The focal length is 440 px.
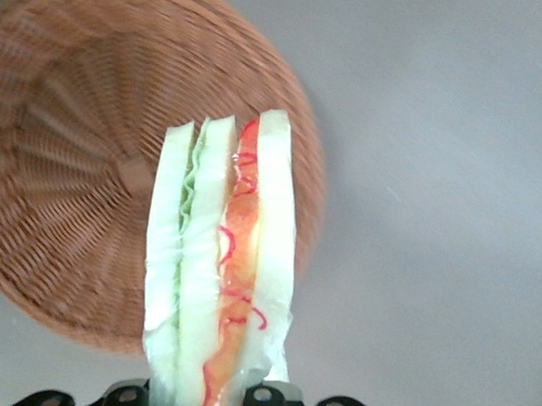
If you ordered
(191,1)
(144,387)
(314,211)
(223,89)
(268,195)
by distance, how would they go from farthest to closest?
(223,89)
(314,211)
(191,1)
(268,195)
(144,387)

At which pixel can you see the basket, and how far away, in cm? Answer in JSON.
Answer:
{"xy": [54, 168], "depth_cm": 36.3}

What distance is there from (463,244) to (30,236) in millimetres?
374

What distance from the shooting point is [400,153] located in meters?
0.358

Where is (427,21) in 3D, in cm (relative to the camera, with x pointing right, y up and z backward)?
(11.5, 13.3, -33.2)

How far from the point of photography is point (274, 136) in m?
0.169

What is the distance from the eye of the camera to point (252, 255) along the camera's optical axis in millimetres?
144

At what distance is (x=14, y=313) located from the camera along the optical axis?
41.6cm

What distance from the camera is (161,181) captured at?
0.161m

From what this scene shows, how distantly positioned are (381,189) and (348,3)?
0.476ft

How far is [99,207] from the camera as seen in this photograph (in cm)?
37.4

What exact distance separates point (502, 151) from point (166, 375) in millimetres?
326

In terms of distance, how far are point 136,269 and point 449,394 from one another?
12.46 inches

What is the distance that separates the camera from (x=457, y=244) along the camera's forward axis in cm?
37.6

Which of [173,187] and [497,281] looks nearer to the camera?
[173,187]

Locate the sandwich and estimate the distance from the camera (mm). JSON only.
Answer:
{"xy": [220, 281], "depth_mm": 139}

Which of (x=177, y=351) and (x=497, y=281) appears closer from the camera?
(x=177, y=351)

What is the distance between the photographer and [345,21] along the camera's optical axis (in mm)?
334

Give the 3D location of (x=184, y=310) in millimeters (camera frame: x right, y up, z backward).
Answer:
(-27, -34, -135)
